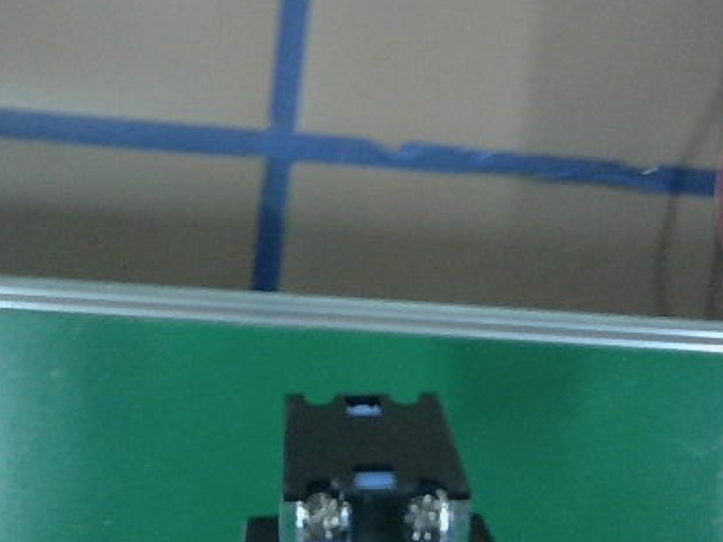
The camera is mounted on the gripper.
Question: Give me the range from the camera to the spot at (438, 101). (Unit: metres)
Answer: 0.281 metres

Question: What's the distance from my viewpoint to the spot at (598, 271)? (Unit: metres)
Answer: 0.302 metres

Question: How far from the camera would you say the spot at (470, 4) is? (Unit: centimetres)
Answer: 27.5 centimetres

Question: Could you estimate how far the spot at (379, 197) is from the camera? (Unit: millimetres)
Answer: 287 millimetres

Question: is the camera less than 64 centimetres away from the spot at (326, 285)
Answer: yes

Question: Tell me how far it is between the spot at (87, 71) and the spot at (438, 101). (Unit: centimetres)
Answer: 11.9 centimetres

